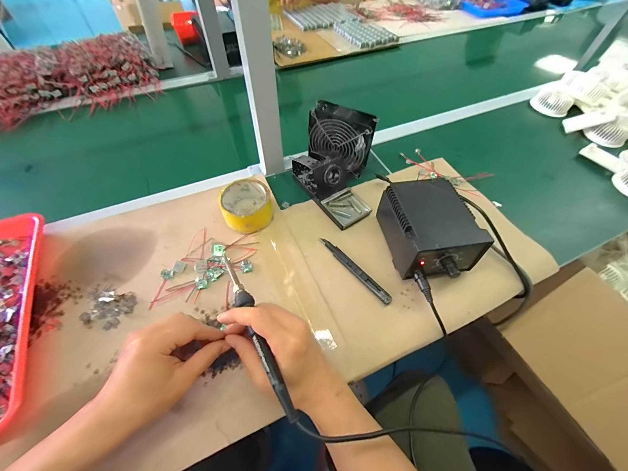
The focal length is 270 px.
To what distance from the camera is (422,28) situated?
1098mm

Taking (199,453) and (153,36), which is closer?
(199,453)

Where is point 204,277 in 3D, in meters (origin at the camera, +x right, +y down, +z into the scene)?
(-0.170, 0.065, 0.423)

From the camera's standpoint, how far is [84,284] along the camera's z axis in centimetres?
41.5

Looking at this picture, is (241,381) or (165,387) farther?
(241,381)

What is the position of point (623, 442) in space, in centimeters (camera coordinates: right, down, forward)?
(67.0, 44.8, 58.9)

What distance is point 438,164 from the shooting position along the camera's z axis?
0.575 metres

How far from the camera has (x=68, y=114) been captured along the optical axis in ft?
2.211

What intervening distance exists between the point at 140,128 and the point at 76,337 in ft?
1.922

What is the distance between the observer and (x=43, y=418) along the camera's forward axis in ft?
1.062

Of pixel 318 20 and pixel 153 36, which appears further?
pixel 318 20

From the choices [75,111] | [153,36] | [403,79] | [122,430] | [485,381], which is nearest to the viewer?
[122,430]

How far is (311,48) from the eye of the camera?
2.999ft

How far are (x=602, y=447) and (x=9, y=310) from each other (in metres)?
1.161

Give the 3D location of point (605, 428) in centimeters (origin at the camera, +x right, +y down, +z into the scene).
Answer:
(66.1, 43.9, 61.8)

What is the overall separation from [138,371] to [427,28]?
4.615 ft

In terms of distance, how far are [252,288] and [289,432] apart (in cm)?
78.4

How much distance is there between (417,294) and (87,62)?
98.3 centimetres

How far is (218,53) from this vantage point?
0.771 m

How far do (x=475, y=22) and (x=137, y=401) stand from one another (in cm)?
157.8

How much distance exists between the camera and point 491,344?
0.929 m

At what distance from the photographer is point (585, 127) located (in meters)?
0.659

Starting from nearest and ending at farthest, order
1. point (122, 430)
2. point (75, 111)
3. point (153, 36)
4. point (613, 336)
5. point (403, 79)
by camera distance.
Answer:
point (122, 430)
point (613, 336)
point (75, 111)
point (153, 36)
point (403, 79)
